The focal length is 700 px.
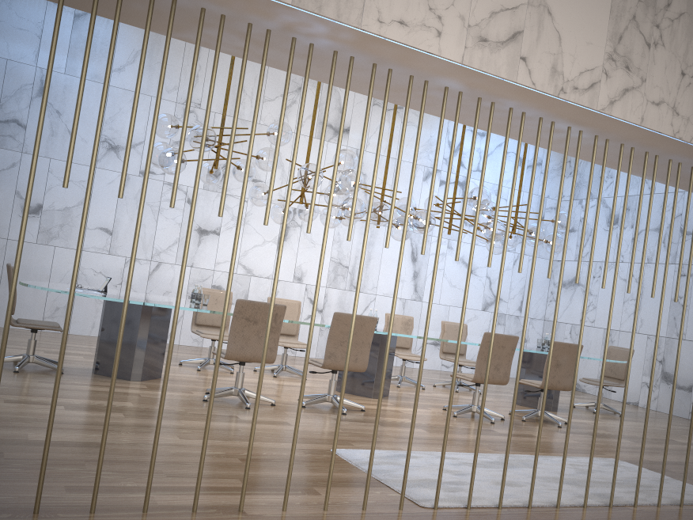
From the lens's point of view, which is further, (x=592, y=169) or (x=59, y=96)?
(x=59, y=96)

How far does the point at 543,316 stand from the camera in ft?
47.2

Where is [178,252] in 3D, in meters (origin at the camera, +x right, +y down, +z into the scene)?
(-2.64, -0.11, 11.12)

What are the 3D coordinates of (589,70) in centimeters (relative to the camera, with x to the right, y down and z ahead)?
(146, -114, 419)

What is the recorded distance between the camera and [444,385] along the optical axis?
425 inches

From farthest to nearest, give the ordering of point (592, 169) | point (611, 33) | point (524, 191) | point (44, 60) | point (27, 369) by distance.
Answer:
1. point (524, 191)
2. point (44, 60)
3. point (27, 369)
4. point (592, 169)
5. point (611, 33)

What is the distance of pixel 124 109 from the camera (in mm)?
10731

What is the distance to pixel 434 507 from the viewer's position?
4100 millimetres

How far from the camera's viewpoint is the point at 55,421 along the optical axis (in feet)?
16.3

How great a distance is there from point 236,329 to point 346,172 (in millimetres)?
2273

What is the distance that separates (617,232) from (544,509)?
9595 millimetres

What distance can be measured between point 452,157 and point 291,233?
315 inches

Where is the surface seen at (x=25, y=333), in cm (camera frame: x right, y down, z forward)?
(-442, 101, 977)

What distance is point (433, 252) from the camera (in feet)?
43.2

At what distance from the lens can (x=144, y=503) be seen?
11.1ft

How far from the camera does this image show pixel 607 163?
5.50 metres

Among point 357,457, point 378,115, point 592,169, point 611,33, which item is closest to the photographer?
point 611,33

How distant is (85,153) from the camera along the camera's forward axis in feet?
34.5

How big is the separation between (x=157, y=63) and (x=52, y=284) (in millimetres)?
4858

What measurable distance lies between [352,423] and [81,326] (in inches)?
225

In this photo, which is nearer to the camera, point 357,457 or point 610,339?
point 357,457

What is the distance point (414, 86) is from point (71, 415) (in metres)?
3.40

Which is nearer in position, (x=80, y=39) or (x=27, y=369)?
(x=27, y=369)
